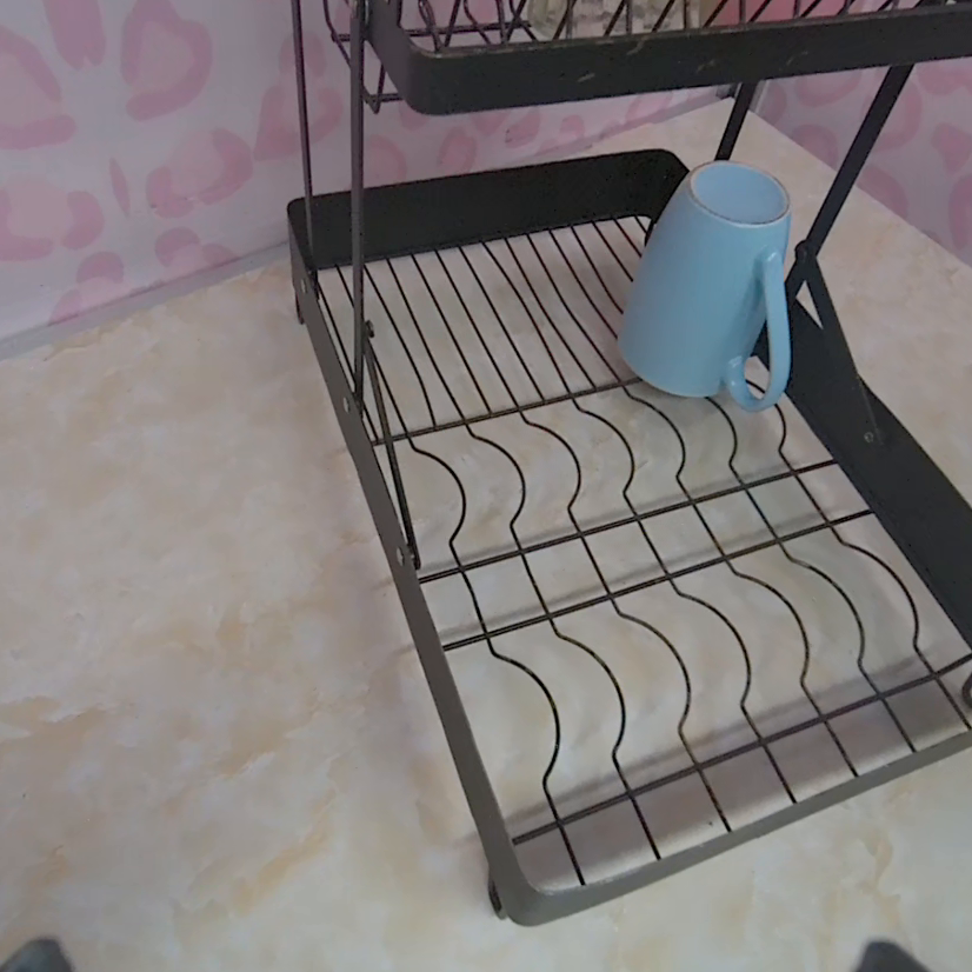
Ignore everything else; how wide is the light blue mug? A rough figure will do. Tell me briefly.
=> Edge to edge, the light blue mug spans 8 centimetres.
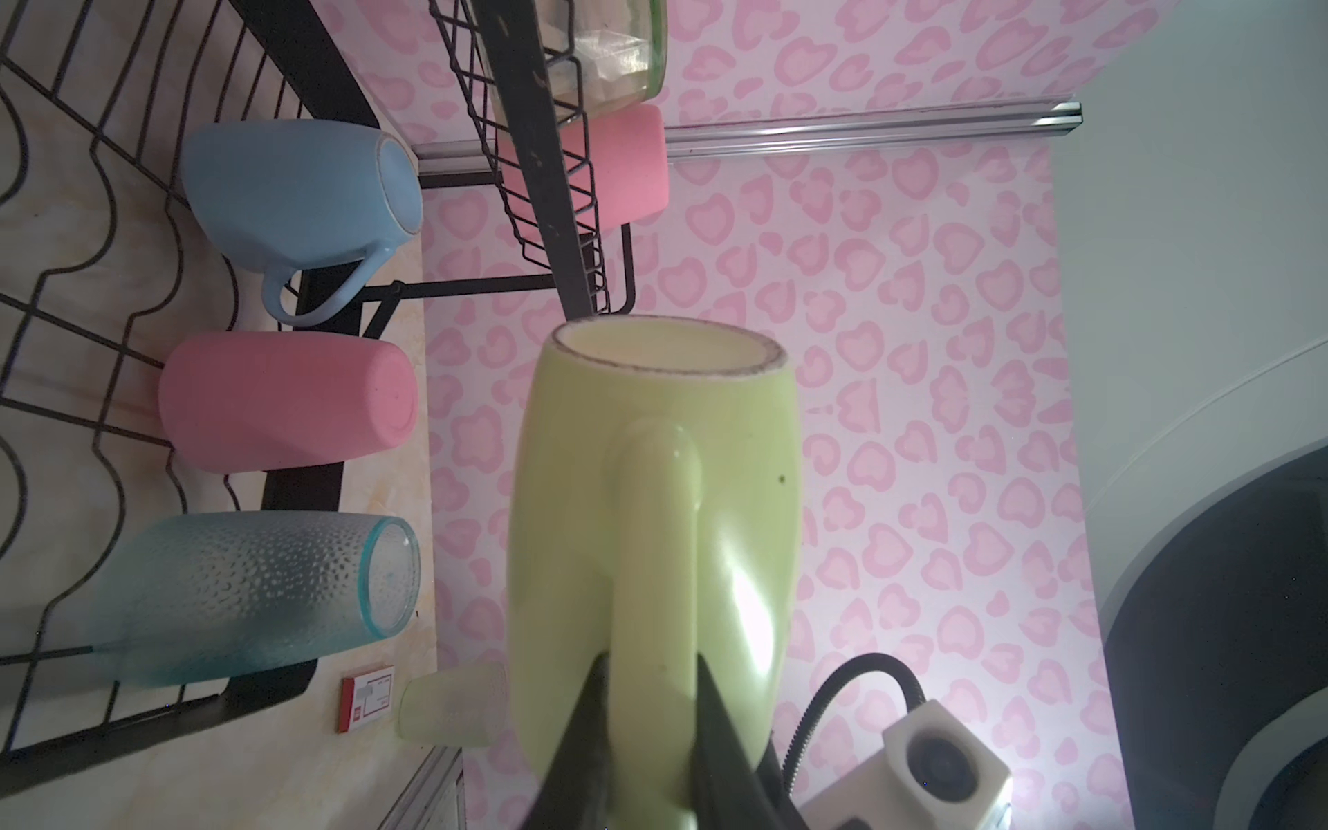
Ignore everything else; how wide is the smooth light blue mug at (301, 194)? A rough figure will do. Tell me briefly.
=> Edge to edge, the smooth light blue mug at (301, 194) spans 12 centimetres.
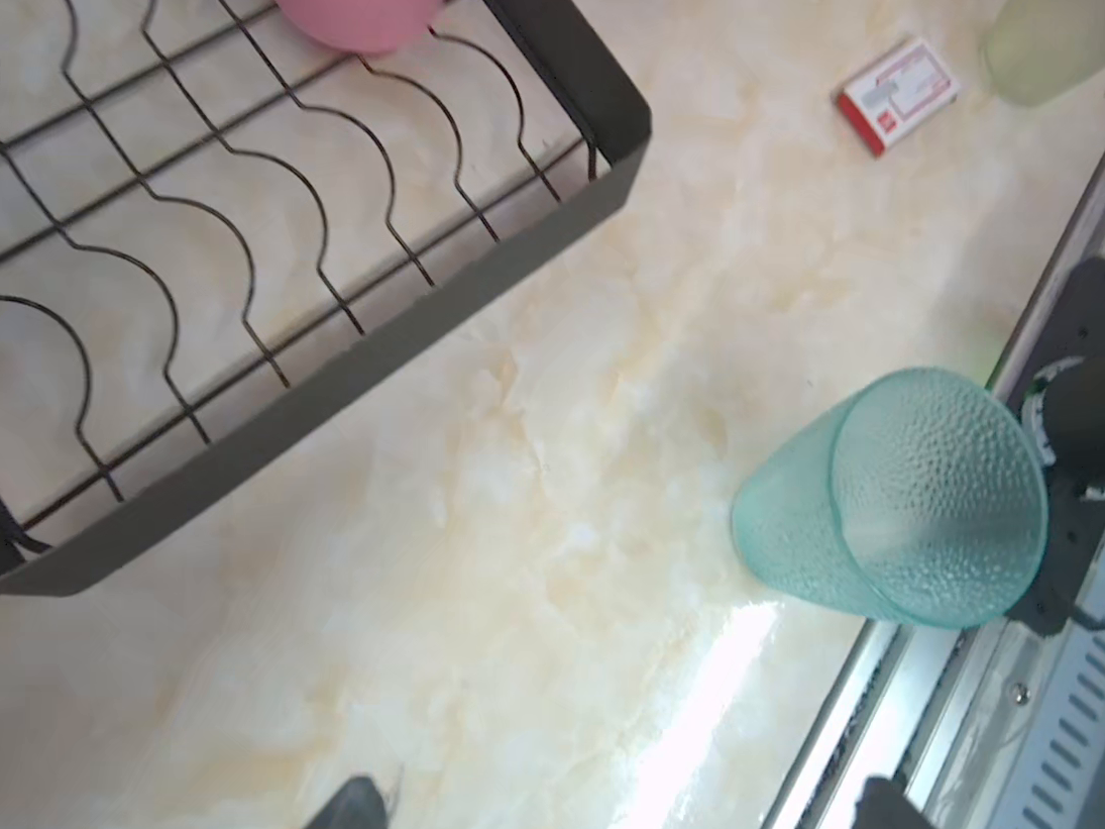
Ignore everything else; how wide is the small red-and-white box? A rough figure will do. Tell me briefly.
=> Edge to edge, the small red-and-white box spans 4 centimetres.
